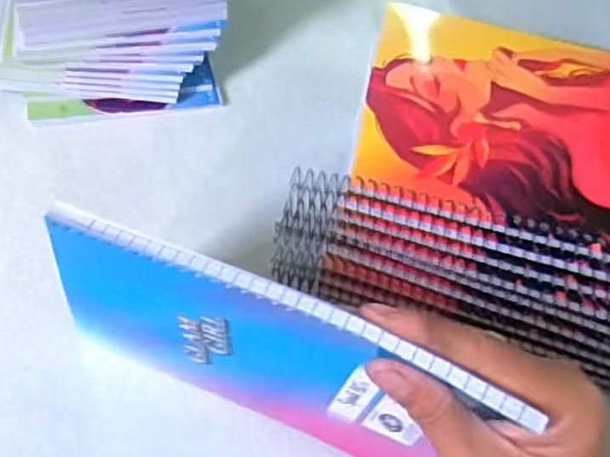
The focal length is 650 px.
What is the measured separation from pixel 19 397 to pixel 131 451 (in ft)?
0.231

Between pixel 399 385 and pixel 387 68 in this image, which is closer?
pixel 399 385

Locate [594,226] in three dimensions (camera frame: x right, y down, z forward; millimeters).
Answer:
(133, -3, 363)

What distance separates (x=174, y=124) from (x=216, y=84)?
5.0 cm

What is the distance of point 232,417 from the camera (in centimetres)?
37.6

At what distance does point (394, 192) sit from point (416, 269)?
0.062 meters

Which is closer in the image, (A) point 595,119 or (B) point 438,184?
(B) point 438,184

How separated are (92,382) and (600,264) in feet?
0.877

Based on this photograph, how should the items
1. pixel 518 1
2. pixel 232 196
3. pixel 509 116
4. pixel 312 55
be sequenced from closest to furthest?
1. pixel 509 116
2. pixel 232 196
3. pixel 312 55
4. pixel 518 1

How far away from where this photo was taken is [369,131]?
1.203ft

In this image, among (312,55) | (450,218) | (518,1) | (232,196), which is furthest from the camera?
(518,1)

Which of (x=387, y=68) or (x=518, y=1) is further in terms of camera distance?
(x=518, y=1)

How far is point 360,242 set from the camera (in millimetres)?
387

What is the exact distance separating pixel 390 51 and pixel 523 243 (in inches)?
5.15

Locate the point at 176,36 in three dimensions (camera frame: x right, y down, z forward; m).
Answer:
(-0.090, -0.137, 0.447)

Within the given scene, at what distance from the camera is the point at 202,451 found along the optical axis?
365 mm

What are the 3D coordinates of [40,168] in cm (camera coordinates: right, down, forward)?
(-18.6, -4.1, 43.1)

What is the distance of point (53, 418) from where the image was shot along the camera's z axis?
35.2 cm

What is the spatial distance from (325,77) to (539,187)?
8.10 inches

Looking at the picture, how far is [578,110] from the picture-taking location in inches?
15.91

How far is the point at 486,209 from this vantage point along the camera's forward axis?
35.7 centimetres

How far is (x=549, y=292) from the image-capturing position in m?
0.384

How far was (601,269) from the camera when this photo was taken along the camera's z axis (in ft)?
1.201
